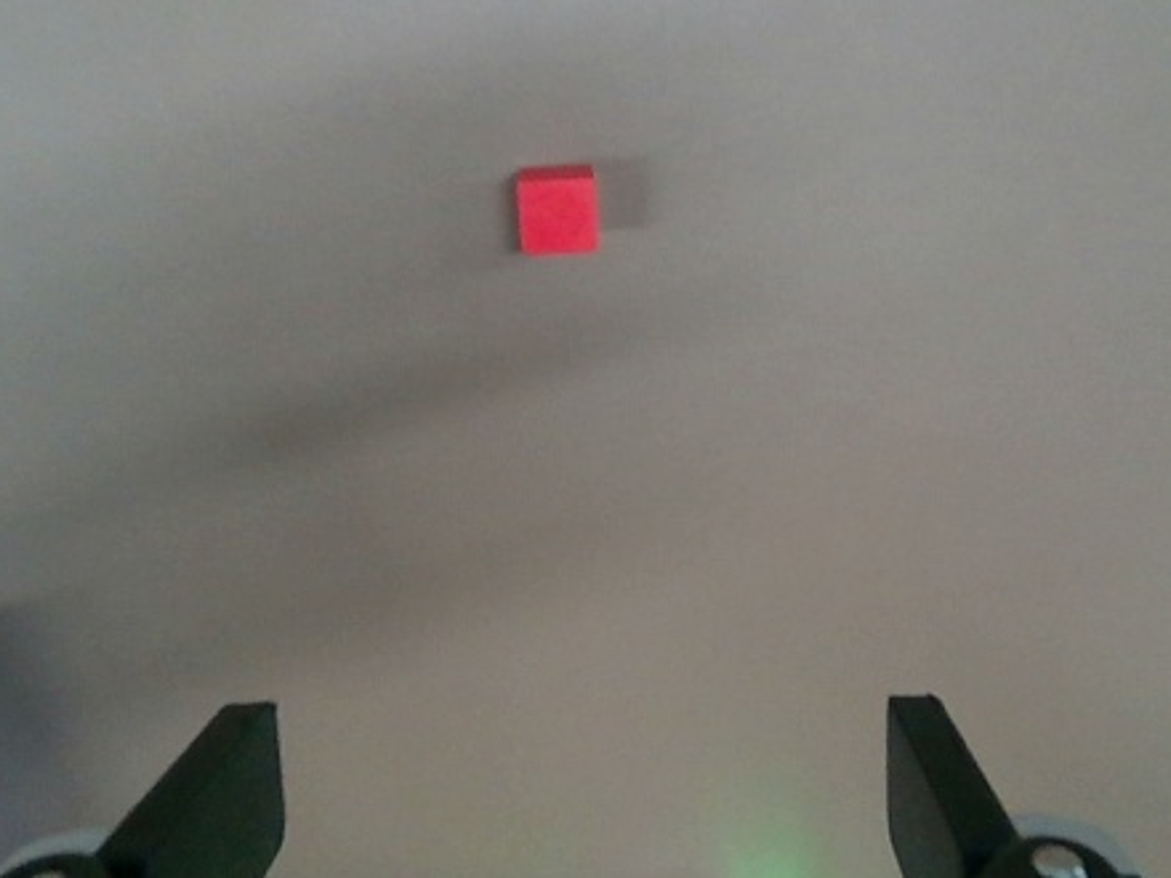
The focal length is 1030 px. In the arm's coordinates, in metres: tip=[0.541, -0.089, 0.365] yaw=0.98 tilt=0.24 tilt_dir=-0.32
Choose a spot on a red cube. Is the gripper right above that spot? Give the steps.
Red cube: at (554, 195)
Going straight down, the gripper lands at: (574, 222)
Gap right in the image ≈ -0.008 m
Gap up in the image ≈ 0.012 m
Image right, in the arm's axes = (cos(yaw), sin(yaw)) = (cos(0.98), sin(0.98)) = (0.557, 0.830)
Image up, in the arm's axes = (-sin(yaw), cos(yaw)) = (-0.830, 0.557)
Move = gap right * image right + gap up * image up = -0.008 * (0.557, 0.830) + 0.012 * (-0.830, 0.557) = (-0.014, 0.000) m
New position = tip + move = (0.541, -0.089) + (-0.014, 0.000) = (0.527, -0.089) m
Distance to move = sqrt((-0.014)^2 + 0.000^2) = 0.014 m
Lined up (within 0.02 m)? 0.014 < 0.02, so yes
